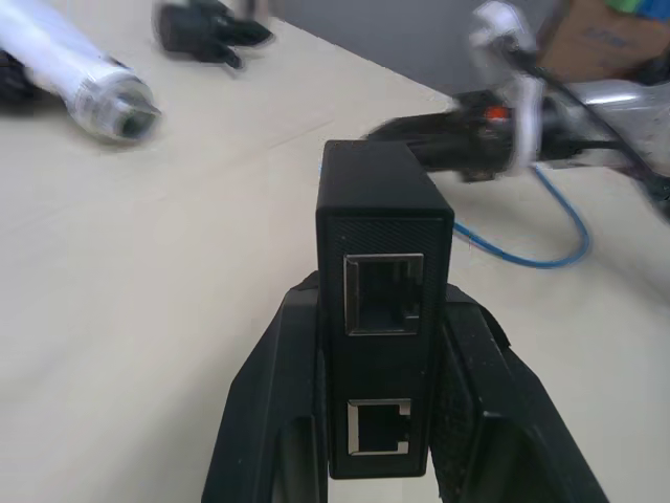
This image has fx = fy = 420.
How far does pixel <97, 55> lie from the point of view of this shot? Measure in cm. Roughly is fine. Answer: approx. 27 cm
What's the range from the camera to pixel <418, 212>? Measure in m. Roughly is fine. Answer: approx. 0.06 m
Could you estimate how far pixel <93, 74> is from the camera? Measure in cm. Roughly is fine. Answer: approx. 26 cm
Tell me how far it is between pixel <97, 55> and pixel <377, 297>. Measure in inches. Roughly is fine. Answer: approx. 12 in
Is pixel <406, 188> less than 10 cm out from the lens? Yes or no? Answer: yes
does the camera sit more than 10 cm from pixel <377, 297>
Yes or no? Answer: no
